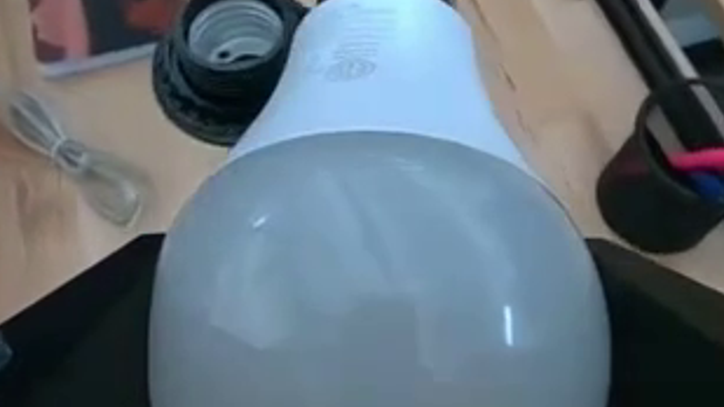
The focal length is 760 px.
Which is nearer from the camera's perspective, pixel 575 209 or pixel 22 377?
pixel 22 377

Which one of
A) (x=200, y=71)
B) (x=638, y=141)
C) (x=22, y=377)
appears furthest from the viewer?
(x=638, y=141)

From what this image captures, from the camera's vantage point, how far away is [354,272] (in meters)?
0.076

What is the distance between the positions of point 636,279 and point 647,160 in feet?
1.393

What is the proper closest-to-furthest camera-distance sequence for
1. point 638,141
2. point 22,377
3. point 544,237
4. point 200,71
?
point 22,377, point 544,237, point 200,71, point 638,141

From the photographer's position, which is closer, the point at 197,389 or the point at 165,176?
the point at 197,389

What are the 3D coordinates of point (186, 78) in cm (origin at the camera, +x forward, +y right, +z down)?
(20.0, -4.8, -3.4)

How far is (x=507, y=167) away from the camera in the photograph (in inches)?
3.39

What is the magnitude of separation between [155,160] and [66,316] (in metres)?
0.507

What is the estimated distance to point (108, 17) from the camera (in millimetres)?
609

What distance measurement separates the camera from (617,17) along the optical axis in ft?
2.031

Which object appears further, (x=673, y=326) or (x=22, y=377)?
(x=673, y=326)

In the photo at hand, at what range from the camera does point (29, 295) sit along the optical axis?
1.712 feet

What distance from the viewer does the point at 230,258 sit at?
0.261 feet

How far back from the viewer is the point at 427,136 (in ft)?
0.274

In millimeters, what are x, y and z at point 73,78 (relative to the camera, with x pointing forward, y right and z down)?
(591, -233, -101)

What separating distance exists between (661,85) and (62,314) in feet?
1.910

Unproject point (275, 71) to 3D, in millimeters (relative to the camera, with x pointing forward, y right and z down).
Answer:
(197, -23, -35)

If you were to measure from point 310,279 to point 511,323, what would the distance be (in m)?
0.020

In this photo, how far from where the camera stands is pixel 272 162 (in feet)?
0.271

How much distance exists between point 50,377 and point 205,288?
0.020 metres

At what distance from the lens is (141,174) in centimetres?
56.0

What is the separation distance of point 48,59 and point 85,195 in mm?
128
